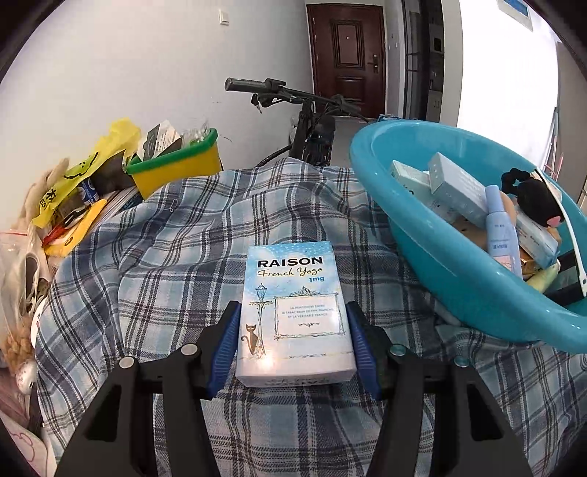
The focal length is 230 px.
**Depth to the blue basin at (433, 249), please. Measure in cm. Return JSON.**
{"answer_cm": 8.7}

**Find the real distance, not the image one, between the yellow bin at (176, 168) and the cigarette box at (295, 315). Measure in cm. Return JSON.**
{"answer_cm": 25.3}

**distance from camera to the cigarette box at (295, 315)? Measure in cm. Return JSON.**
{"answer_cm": 11.1}

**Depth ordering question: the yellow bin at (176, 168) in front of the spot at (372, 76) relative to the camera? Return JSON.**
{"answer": true}

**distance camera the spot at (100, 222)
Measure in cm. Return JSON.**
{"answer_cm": 23.5}

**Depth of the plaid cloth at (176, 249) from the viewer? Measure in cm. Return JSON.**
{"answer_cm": 23.1}

